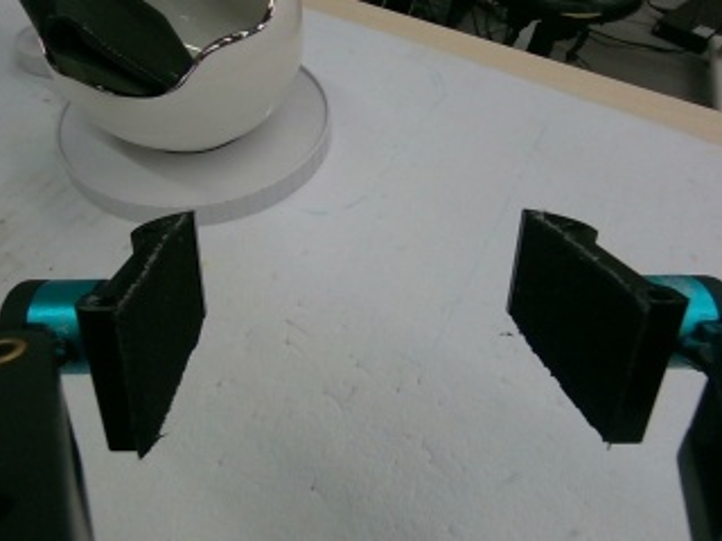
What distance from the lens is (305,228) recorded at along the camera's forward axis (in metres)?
0.26

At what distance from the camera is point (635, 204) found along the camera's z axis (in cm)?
29.5

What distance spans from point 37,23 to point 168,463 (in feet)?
0.57

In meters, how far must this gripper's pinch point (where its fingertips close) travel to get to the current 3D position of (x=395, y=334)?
0.12

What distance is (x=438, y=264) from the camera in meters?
0.26

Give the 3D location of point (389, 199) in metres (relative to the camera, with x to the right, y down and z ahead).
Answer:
(0.015, -0.040, 0.282)

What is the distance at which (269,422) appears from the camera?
0.20m

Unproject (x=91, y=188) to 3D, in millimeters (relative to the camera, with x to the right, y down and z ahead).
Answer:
(-147, -45, 254)

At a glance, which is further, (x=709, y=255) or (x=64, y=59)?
(x=709, y=255)

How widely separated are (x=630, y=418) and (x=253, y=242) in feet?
0.67

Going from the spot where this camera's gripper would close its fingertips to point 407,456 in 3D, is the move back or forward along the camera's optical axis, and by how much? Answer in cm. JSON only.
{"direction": "forward", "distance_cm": 8.3}

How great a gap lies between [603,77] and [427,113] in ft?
0.60

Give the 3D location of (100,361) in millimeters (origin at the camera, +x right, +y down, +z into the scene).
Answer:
(-40, 14, 71)

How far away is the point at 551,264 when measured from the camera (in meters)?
0.10

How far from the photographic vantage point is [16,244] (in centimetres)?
24.1

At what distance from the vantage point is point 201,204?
25.2cm

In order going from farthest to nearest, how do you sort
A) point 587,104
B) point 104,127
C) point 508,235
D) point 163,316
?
1. point 587,104
2. point 508,235
3. point 104,127
4. point 163,316

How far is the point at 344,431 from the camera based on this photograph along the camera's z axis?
20.0 cm

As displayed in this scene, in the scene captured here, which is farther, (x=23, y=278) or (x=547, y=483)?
(x=23, y=278)

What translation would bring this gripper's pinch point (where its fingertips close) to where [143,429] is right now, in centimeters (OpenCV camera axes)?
(-3.4, 2.0, -3.6)

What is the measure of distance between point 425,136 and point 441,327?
0.14m

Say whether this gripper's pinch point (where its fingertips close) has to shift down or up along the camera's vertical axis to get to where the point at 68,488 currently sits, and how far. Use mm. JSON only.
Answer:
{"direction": "down", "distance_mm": 17}

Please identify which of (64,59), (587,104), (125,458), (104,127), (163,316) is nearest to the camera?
(163,316)

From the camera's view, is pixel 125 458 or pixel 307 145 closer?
pixel 125 458

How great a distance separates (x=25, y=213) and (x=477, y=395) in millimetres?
252

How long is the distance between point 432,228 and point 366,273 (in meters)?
0.05

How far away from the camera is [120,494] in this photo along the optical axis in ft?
0.58
